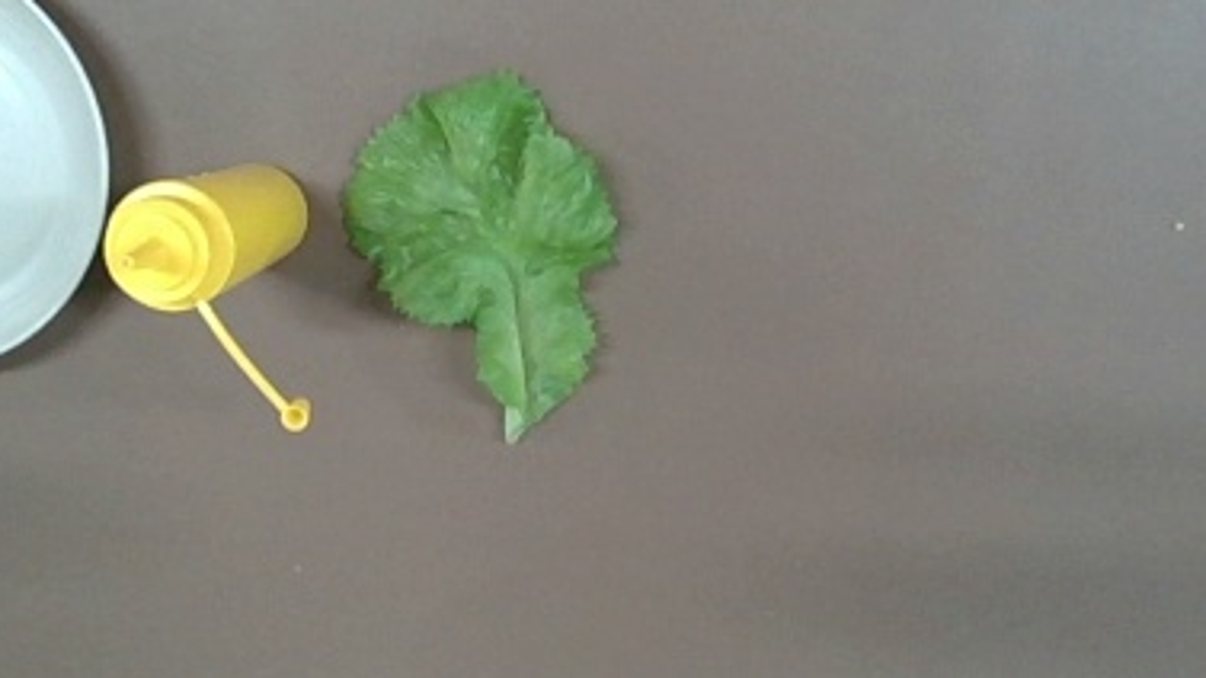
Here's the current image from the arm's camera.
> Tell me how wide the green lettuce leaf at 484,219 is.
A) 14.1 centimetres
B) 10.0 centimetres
A) 14.1 centimetres
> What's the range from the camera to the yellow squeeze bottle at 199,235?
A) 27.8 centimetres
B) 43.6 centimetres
B) 43.6 centimetres
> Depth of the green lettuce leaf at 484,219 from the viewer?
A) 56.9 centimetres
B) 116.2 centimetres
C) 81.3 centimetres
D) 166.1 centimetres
A) 56.9 centimetres
